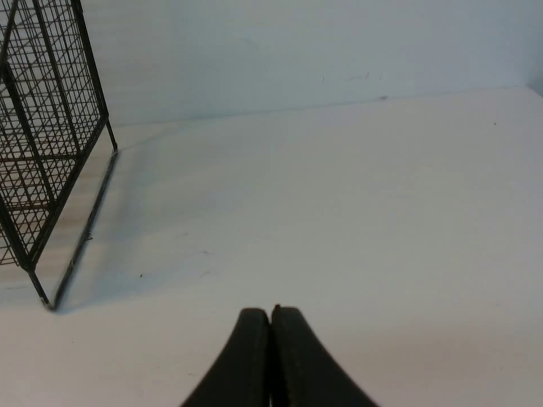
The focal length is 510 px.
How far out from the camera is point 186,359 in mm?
323

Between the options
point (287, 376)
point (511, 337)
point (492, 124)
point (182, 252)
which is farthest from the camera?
point (492, 124)

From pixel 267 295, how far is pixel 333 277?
0.165 ft

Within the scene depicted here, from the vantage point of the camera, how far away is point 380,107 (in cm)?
61.2

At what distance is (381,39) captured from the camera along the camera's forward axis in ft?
1.920

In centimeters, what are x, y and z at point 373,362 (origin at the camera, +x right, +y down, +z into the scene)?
(6.2, 9.7, 31.2)

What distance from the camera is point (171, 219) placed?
0.452 meters

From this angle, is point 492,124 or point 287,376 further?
point 492,124

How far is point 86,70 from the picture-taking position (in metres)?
0.528

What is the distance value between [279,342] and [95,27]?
544 millimetres

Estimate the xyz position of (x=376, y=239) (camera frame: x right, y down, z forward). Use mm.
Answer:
(83, 29, 409)

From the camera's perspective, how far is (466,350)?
0.316 metres

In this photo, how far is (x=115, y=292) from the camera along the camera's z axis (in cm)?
37.8

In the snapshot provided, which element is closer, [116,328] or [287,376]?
[287,376]

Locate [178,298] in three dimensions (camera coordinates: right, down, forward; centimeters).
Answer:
(-6.8, 6.9, 36.9)

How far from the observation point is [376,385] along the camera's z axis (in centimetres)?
29.9

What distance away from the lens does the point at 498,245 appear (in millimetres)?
394

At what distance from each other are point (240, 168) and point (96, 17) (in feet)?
0.752

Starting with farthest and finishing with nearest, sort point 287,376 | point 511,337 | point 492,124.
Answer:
point 492,124 → point 511,337 → point 287,376

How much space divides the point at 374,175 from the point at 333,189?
0.149 feet

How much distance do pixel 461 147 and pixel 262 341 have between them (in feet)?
1.552

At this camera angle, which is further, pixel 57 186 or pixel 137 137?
pixel 137 137

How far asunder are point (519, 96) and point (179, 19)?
395 mm
